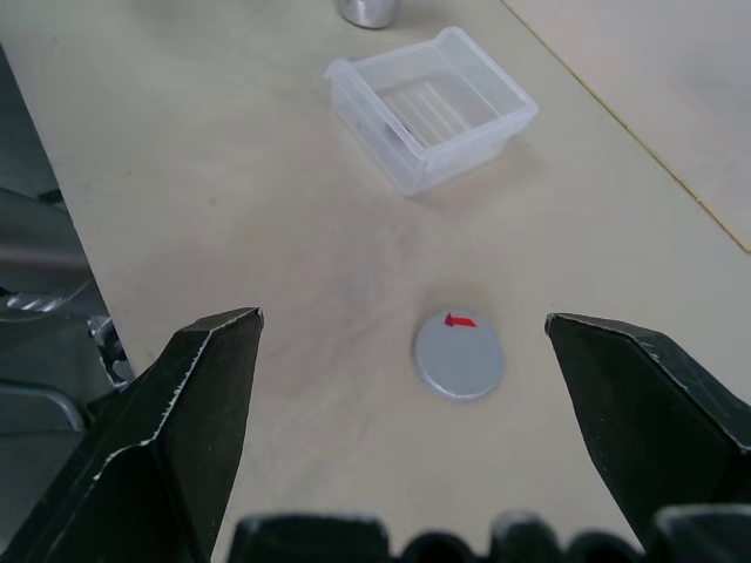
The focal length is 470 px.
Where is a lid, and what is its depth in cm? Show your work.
Location: (458, 355)
Edge pixels: (419, 330), (500, 379)
Apparent size = √((500 - 419)² + (379 - 330)²) = 95 px
Physical size ≈ 5.0 cm
Depth = focal length · physical size / apparent size = 470 · 5.0 / 95 = 24.7 cm
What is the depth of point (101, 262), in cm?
23.9
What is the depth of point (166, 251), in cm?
25.0
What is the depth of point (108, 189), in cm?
26.0
